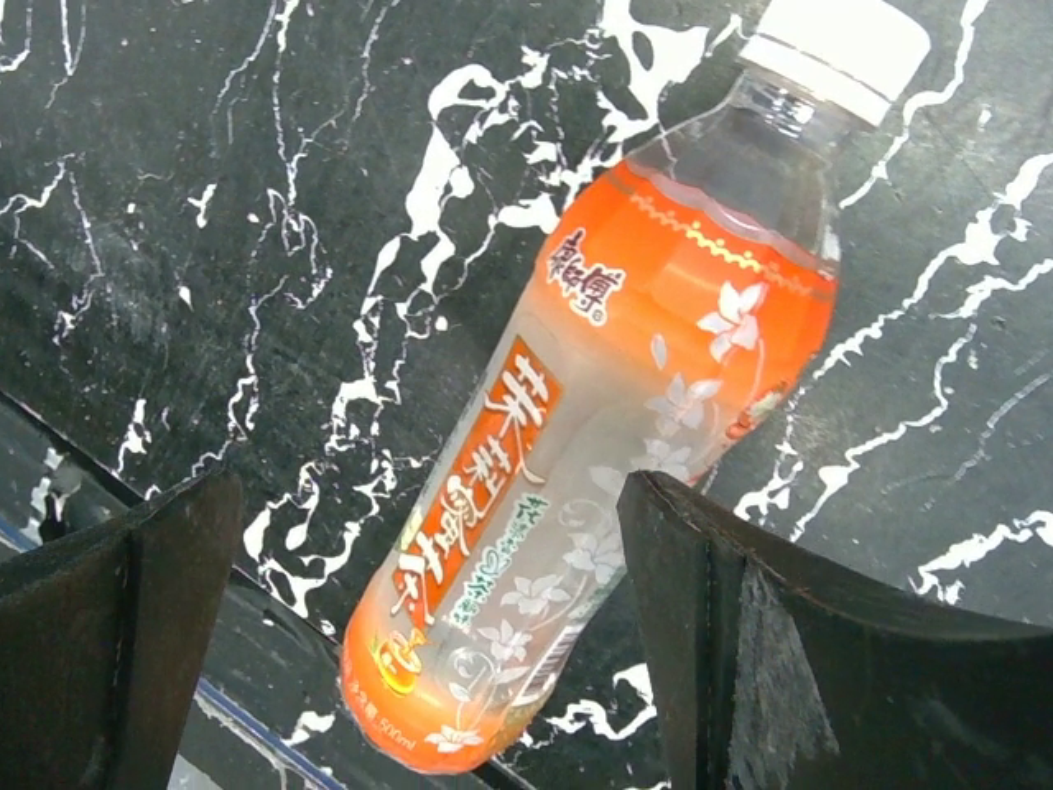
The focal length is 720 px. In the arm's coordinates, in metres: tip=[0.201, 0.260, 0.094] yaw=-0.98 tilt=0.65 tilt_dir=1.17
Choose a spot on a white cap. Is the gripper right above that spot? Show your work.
White cap: at (848, 48)
Where the gripper would land: (465, 446)
Gap right in the picture ≈ 0.069 m
Gap up in the picture ≈ 0.084 m
Picture right, in the arm's axes = (cos(yaw), sin(yaw)) = (cos(-0.98), sin(-0.98)) = (0.557, -0.830)
Picture up, in the arm's axes = (-sin(yaw), cos(yaw)) = (0.830, 0.557)
Move = gap right · picture right + gap up · picture up = 0.069 · (0.557, -0.830) + 0.084 · (0.830, 0.557) = (0.108, -0.010) m
New position = tip + move = (0.201, 0.260) + (0.108, -0.010) = (0.309, 0.250) m
Distance to move = √(0.108² + (-0.010)²) = 0.108 m
Lined up (within 0.02 m)? 0.108 ≥ 0.02, so no
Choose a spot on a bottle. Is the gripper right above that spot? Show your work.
Bottle: at (663, 338)
Where the gripper would land: (465, 446)
Gap right in the picture ≈ 0.044 m
Gap up in the picture ≈ 0.033 m
Picture right, in the arm's axes = (cos(yaw), sin(yaw)) = (cos(-0.98), sin(-0.98)) = (0.557, -0.830)
Picture up, in the arm's axes = (-sin(yaw), cos(yaw)) = (0.830, 0.557)
Move = gap right · picture right + gap up · picture up = 0.044 · (0.557, -0.830) + 0.033 · (0.830, 0.557) = (0.052, -0.018) m
New position = tip + move = (0.201, 0.260) + (0.052, -0.018) = (0.253, 0.242) m
Distance to move = √(0.052² + (-0.018)²) = 0.055 m
Lined up (within 0.02 m)? 0.055 ≥ 0.02, so no
